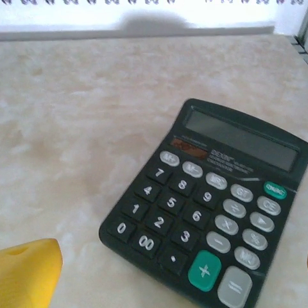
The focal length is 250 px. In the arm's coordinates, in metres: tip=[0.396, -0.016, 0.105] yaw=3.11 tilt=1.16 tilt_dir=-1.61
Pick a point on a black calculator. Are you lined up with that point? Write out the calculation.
Black calculator: pixel (210, 205)
Spot straight below the gripper: (181, 302)
Offset right in the image ≈ 0.021 m
Offset up in the image ≈ 0.063 m
Image right, in the arm's axes = (cos(yaw), sin(yaw)) = (cos(3.11), sin(3.11)) = (-1.000, 0.032)
Image up, in the arm's axes = (-sin(yaw), cos(yaw)) = (-0.032, -1.000)
Move = offset right · image right + offset up · image up = 0.021 · (-1.000, 0.032) + 0.063 · (-0.032, -1.000) = (-0.023, -0.062) m
Goal = tip + move = (0.396, -0.016) + (-0.023, -0.062) = (0.373, -0.078) m
Distance to move = √((-0.023)² + (-0.062)²) = 0.066 m
Lined up (within 0.02 m)? 0.066 ≥ 0.02, so no
